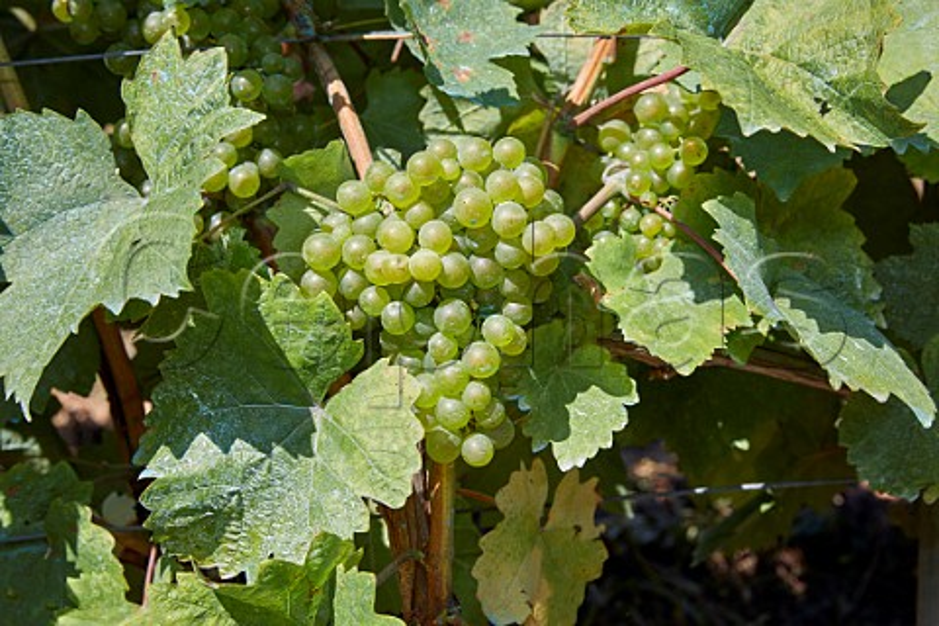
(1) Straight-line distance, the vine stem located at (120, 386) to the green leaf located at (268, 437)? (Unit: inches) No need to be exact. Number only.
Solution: 9
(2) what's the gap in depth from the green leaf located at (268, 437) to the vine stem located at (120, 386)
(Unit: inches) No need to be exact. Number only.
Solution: 8
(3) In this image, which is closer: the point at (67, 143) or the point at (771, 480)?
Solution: point at (67, 143)
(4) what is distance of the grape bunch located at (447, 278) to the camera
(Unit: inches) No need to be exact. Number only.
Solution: 31
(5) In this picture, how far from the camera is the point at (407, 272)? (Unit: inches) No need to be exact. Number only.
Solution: 31
